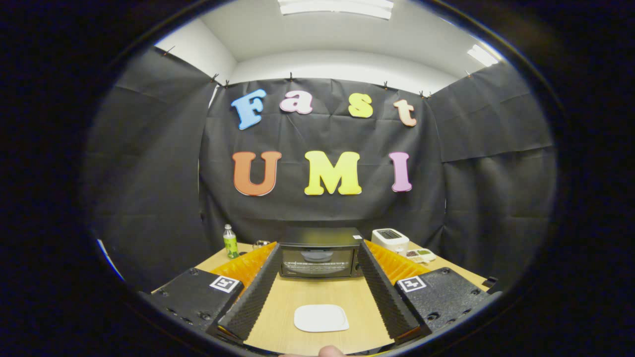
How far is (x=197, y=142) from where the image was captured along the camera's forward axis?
2.521ft

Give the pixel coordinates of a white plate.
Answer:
(321, 318)

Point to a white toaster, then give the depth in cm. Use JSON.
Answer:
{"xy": [390, 239], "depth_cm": 60.3}

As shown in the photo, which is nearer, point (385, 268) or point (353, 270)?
point (385, 268)

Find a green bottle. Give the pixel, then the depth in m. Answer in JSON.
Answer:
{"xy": [230, 242], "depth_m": 0.573}

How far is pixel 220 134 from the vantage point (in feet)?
2.865

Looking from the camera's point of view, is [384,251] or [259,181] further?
[259,181]

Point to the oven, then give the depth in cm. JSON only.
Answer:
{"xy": [320, 252], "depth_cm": 49.8}

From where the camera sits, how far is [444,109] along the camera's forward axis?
926mm

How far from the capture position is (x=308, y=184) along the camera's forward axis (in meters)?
0.948

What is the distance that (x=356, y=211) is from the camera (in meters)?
0.945

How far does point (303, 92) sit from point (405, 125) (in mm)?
830

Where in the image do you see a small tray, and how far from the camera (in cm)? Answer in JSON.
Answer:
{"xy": [420, 255], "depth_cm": 60.9}

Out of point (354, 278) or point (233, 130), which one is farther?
point (233, 130)

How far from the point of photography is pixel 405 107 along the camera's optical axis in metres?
1.082

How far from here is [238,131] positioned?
918 millimetres

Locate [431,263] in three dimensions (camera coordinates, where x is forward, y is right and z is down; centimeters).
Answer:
(52.4, 52.8, 45.4)

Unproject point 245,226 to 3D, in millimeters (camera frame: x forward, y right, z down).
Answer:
(852, -466, 319)

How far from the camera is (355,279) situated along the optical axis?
0.514 metres

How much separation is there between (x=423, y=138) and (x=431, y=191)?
1.583 feet

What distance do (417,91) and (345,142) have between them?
3.747 feet

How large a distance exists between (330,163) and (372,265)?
913 millimetres
